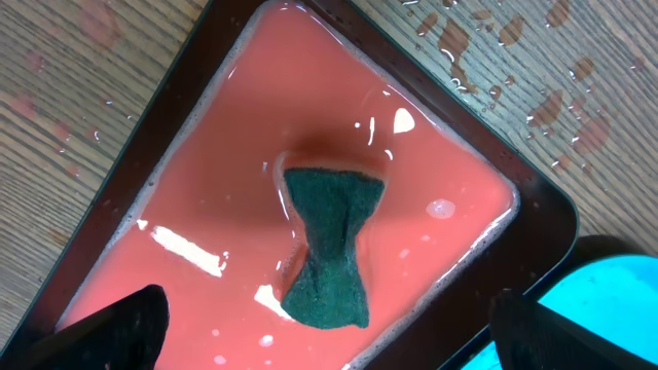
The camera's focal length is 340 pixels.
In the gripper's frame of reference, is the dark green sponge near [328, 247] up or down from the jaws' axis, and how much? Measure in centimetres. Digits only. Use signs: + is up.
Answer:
-2.9
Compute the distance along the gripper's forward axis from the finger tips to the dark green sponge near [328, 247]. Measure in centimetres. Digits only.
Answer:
6.6
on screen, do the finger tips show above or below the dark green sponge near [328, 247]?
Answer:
Below
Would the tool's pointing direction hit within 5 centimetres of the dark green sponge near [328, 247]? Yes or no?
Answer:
Yes
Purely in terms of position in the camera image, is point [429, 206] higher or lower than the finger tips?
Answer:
Higher
